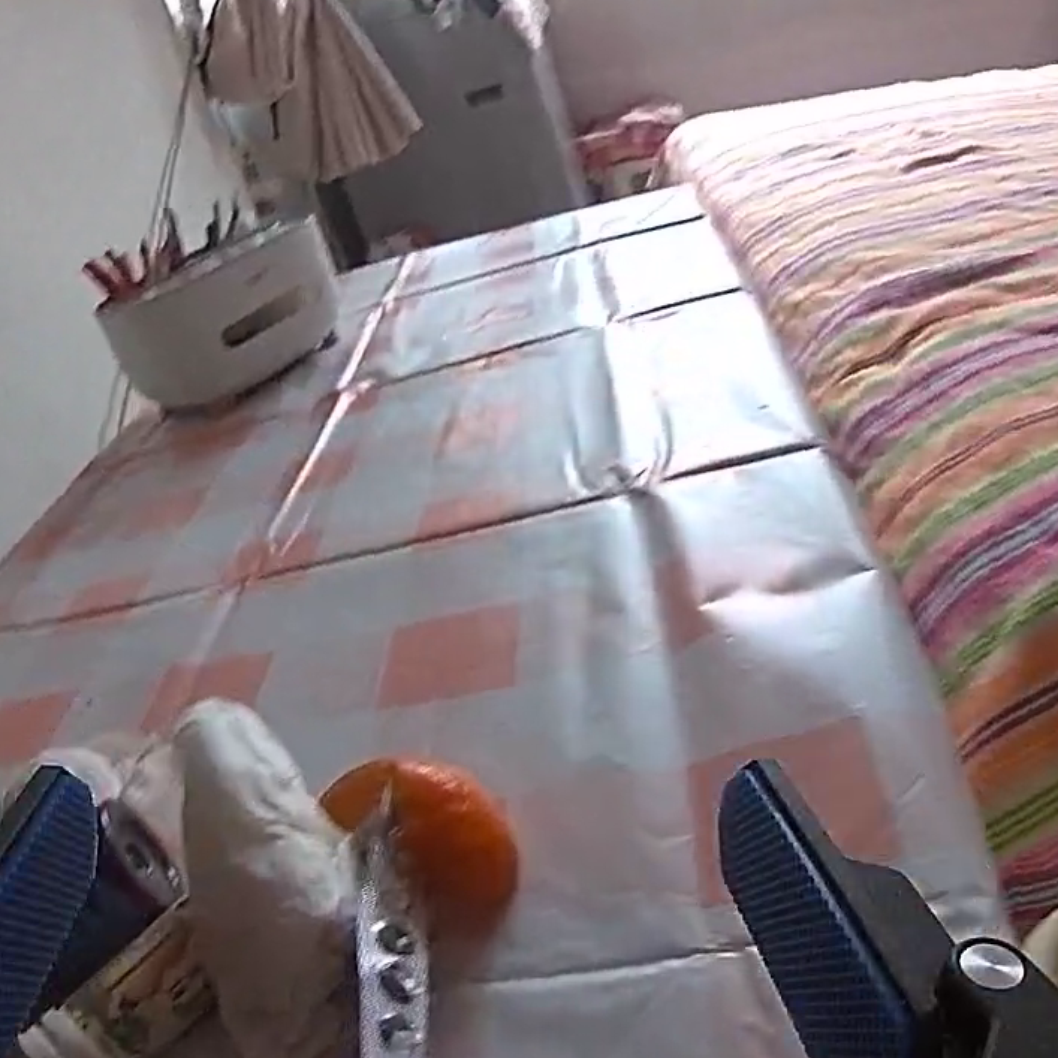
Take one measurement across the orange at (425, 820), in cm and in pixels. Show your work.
Physical size ≈ 5.9 cm
Edges: (368, 760), (508, 907)
Apparent size = sqrt((508 - 368)^2 + (907 - 760)^2) = 203 px
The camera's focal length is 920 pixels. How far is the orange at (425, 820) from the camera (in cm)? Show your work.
Depth = focal length * physical size / apparent size = 920 * 5.9 / 203 = 26.7 cm
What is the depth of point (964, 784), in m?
0.220
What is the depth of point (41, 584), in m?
0.583
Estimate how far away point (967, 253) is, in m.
0.517
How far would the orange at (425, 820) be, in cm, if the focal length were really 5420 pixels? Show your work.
Depth = focal length * physical size / apparent size = 5420 * 5.9 / 203 = 157.5 cm
